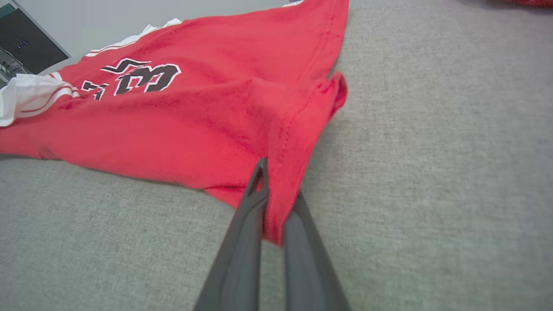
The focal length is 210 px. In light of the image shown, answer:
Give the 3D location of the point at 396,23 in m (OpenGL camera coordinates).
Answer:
(0.107, 0.112, -0.181)

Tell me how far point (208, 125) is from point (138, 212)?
0.228 ft

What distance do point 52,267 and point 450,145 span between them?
0.810 ft

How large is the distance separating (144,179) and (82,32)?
102.2 centimetres

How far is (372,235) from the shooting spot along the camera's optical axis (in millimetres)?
92

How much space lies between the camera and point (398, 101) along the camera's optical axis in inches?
5.06

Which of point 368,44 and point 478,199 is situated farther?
point 368,44

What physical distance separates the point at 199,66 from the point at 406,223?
18.9 cm

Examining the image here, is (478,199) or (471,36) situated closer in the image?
(478,199)

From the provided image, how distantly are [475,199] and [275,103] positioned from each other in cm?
10.2

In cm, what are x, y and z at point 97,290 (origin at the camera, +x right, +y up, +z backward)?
(-9.7, -7.7, -11.1)

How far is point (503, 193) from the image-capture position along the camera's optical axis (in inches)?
3.49

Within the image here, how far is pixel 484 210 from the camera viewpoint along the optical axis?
87mm

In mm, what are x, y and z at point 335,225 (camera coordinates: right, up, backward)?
(28, -34, -98)

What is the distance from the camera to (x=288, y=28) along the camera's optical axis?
205mm

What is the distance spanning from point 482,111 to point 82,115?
0.307m

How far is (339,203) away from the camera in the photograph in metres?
0.103

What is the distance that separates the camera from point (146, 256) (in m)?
0.113

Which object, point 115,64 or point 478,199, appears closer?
point 478,199

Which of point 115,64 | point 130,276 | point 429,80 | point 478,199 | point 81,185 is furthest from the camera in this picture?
point 115,64

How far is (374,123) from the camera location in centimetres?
12.3

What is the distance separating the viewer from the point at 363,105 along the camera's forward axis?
5.21 inches

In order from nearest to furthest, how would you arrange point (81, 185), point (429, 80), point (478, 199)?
point (478, 199)
point (429, 80)
point (81, 185)
